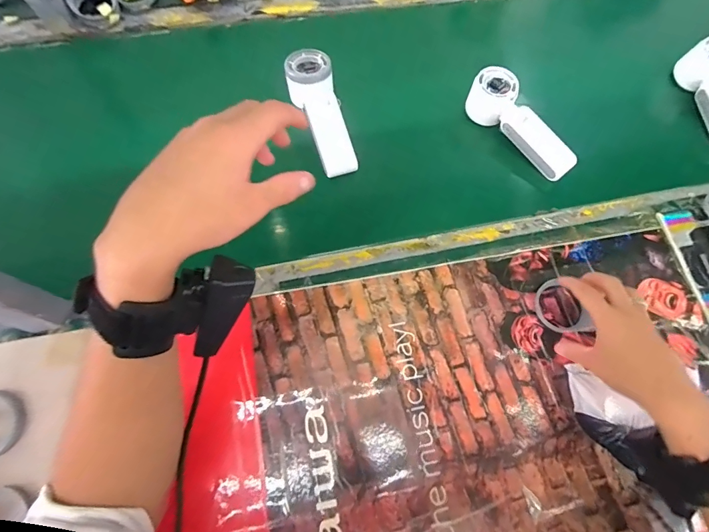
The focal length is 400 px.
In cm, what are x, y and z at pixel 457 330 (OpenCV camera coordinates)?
(11.1, 7.0, 42.4)

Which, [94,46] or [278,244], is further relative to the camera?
[94,46]

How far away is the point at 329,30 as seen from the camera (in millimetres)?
614

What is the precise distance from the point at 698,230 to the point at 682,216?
2.5 centimetres

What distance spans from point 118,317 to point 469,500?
33.3cm

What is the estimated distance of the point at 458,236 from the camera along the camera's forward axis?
0.469 metres

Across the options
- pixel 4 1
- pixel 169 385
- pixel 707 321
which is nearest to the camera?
pixel 169 385

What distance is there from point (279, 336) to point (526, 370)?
0.261 m

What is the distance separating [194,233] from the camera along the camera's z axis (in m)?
0.235

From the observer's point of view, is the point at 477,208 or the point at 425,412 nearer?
the point at 425,412

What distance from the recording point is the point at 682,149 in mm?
576

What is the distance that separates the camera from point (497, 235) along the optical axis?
0.470 m

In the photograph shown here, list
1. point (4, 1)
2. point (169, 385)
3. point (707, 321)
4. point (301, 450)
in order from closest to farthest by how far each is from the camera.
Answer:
1. point (169, 385)
2. point (301, 450)
3. point (707, 321)
4. point (4, 1)

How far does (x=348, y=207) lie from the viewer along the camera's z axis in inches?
20.73

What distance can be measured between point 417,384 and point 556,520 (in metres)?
0.173

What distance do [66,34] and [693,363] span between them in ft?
2.958

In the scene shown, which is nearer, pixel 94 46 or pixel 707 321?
pixel 707 321

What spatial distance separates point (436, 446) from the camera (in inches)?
15.07

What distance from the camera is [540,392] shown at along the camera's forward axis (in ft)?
1.319

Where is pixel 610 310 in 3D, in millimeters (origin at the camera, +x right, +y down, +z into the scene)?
(252, 44, 380)

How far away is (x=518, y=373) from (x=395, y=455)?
152mm

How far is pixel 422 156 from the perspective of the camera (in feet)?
1.743

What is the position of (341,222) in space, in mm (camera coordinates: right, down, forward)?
(-17, -57, 530)
